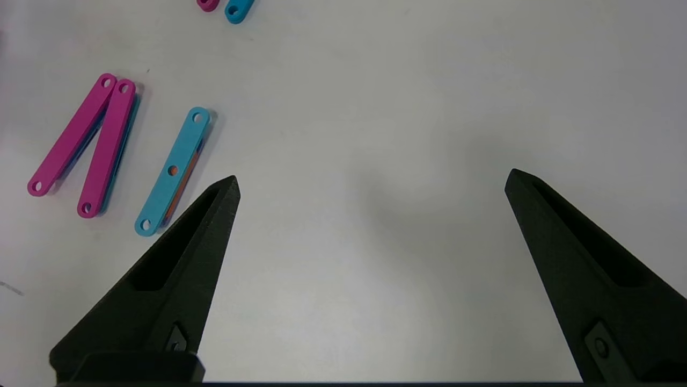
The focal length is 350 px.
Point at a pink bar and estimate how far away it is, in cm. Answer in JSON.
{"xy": [56, 162], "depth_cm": 31.4}
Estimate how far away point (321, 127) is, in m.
0.295
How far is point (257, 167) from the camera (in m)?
0.297
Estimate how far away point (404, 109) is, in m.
0.288
